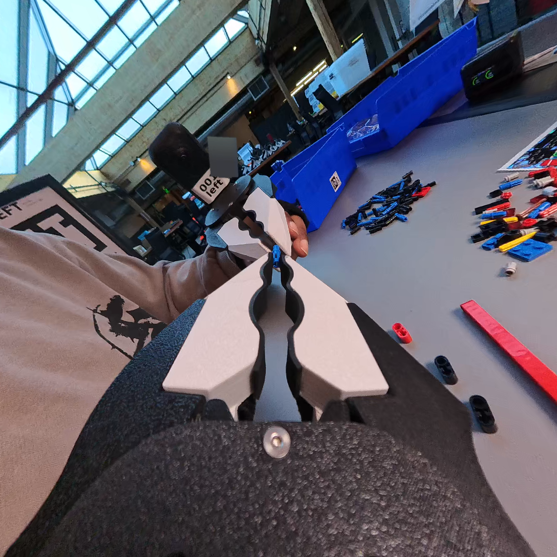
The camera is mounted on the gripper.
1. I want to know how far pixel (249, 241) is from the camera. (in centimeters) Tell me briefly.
18.6 cm from the camera.
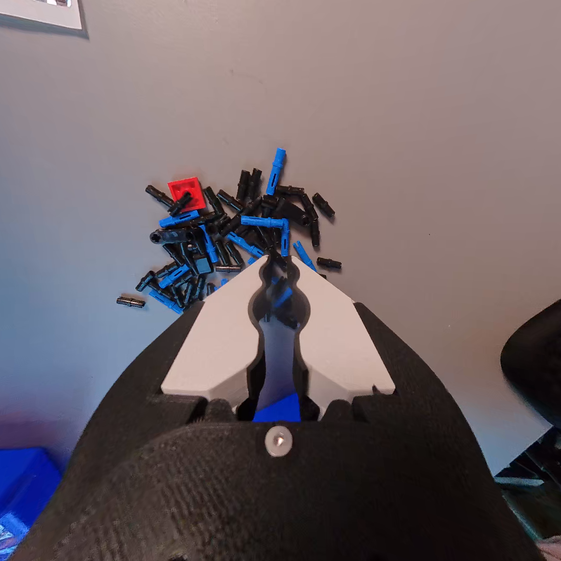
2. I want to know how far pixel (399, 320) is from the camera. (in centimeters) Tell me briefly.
18.3 cm from the camera.
